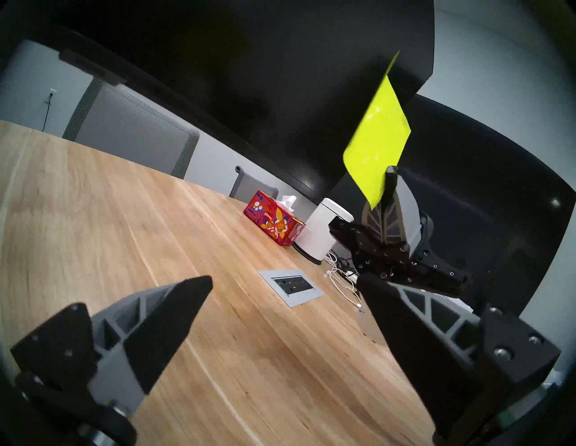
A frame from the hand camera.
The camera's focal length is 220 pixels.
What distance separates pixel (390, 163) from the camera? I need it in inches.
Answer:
6.0 in
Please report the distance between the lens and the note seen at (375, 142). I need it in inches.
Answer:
5.1 in
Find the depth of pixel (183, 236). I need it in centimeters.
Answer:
44.8 cm
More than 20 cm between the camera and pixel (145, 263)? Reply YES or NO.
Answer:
YES
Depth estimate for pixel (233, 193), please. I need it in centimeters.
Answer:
113.2 cm
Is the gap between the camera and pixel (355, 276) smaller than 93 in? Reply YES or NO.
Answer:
YES
